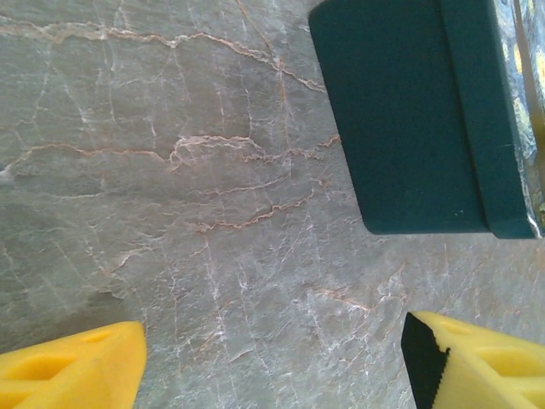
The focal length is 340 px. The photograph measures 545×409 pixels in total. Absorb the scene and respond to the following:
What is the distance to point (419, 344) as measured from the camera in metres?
0.084

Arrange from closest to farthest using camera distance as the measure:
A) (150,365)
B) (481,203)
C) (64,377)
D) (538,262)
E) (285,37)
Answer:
(64,377) → (150,365) → (481,203) → (285,37) → (538,262)

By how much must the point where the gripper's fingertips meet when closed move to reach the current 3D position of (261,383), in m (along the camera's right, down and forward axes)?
(-0.004, 0.035, 0.037)

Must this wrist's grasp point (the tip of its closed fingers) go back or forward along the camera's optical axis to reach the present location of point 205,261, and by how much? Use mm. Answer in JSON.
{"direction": "forward", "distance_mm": 26}

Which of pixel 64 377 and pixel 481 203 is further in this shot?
pixel 481 203

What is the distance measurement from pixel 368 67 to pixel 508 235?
9.1cm

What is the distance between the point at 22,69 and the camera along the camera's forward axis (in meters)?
0.090

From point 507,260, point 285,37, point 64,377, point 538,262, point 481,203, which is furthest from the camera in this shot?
point 538,262

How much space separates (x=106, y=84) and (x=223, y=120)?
43 mm

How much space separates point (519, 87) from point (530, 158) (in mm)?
27

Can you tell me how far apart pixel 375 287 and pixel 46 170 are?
160 mm

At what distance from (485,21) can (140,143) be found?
123mm

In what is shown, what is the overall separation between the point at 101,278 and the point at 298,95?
11.3 centimetres

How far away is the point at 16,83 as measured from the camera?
0.089 meters

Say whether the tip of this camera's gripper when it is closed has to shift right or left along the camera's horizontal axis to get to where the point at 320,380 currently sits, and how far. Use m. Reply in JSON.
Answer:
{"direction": "right", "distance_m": 0.022}

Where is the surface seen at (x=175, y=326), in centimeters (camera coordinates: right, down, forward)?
(-3.1, 4.0, 11.1)

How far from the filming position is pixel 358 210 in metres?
0.178

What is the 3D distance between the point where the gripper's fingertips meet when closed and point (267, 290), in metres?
0.042

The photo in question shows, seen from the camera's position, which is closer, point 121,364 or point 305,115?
point 121,364

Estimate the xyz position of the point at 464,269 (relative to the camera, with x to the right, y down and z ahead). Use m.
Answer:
(0.150, 0.049, 0.254)

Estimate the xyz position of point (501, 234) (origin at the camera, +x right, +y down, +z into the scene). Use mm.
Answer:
(93, 12, 133)

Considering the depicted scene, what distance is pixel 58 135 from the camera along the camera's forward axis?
0.310ft

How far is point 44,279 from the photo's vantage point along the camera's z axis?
90 mm

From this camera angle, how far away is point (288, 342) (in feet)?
0.461

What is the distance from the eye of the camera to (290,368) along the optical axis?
0.459 ft

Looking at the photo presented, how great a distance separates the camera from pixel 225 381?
0.121 metres

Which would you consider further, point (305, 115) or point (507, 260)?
point (507, 260)
